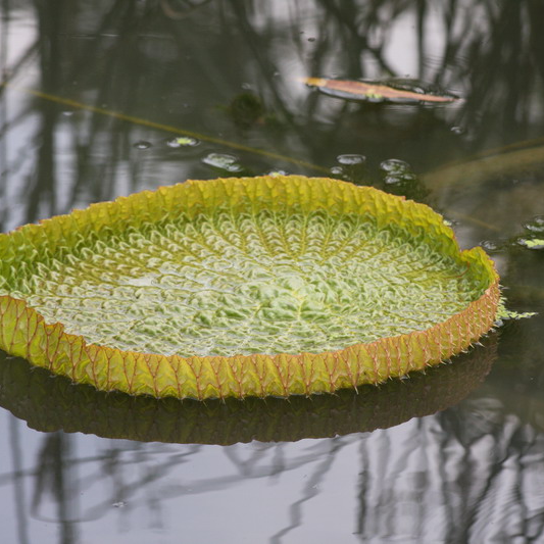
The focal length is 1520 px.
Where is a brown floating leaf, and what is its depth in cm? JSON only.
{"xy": [373, 92], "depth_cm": 196.2}
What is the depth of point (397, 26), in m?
2.218
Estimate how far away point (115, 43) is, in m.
2.104
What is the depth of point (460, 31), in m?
2.202
